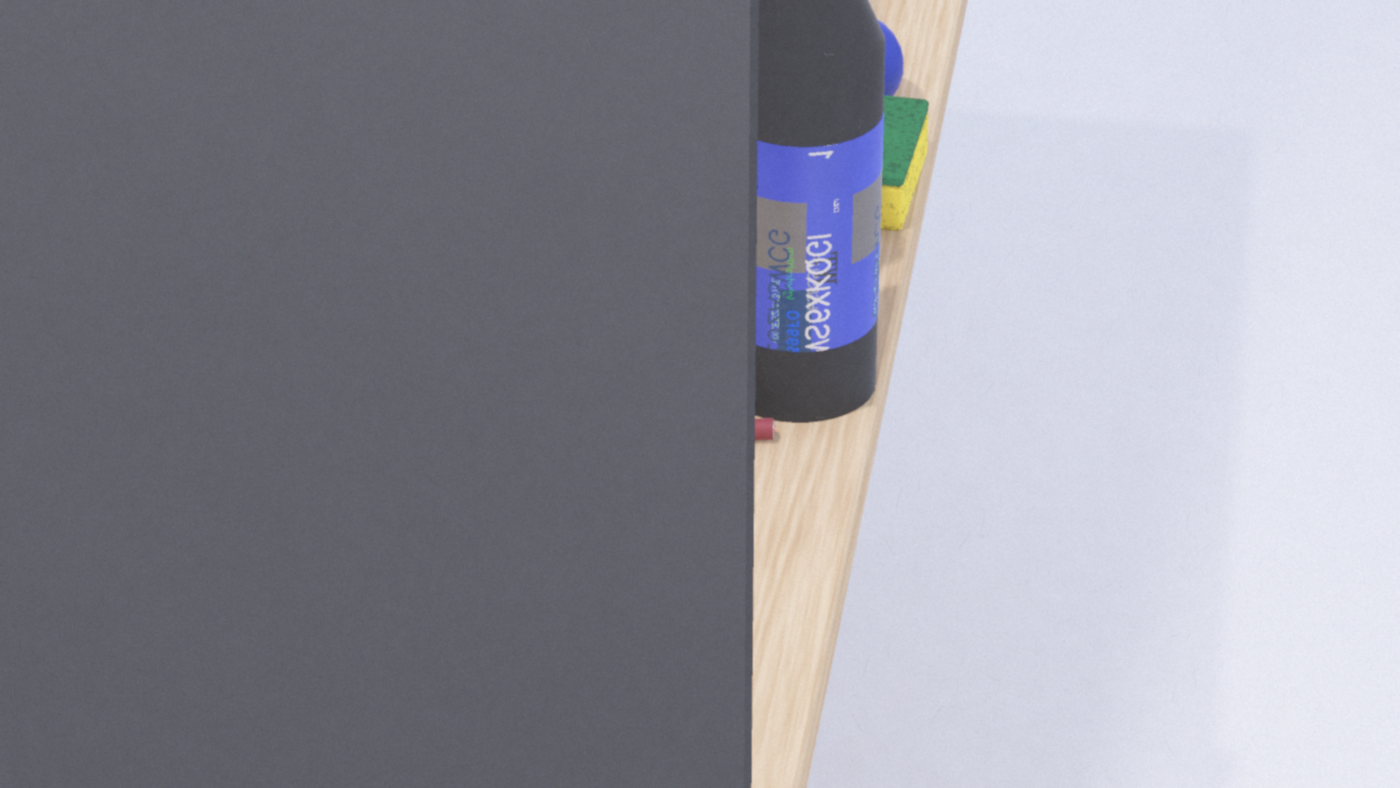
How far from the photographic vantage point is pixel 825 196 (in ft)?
5.948

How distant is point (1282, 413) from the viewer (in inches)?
118.51

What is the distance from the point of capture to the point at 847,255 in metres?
1.836

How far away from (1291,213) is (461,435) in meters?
2.085

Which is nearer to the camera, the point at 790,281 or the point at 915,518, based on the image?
the point at 790,281

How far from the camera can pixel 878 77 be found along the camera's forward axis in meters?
1.803

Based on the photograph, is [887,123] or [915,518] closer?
[887,123]

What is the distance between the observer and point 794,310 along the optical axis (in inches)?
72.60

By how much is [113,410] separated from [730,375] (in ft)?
0.683

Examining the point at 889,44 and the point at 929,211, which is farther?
the point at 929,211

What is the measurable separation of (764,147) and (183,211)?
0.591 m

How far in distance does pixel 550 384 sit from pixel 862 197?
1.917 feet

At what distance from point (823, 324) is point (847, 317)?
1.3 cm

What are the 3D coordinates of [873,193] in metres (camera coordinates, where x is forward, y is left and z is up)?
(1.833, -0.081, 0.094)

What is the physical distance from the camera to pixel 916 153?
6.755ft

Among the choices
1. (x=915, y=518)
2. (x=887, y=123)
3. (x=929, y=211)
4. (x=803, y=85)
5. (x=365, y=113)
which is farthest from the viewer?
(x=929, y=211)

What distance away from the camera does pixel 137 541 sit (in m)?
1.320

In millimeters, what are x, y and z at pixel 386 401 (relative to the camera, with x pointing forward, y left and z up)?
(1275, 102, -2)

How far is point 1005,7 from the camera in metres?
3.603

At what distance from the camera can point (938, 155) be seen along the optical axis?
11.028 ft

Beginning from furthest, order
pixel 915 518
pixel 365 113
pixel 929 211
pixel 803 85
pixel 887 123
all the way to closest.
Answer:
pixel 929 211 → pixel 915 518 → pixel 887 123 → pixel 803 85 → pixel 365 113

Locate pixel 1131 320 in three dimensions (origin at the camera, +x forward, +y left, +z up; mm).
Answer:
(3128, -345, 59)

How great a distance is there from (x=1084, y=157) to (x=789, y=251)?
1.564 m
